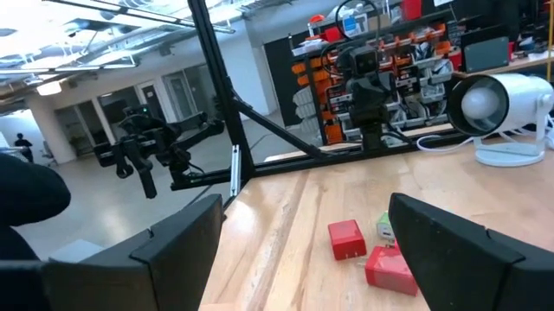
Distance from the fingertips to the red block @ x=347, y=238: 31 centimetres.
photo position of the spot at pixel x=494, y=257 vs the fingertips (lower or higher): Lower.
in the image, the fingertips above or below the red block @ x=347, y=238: Above.
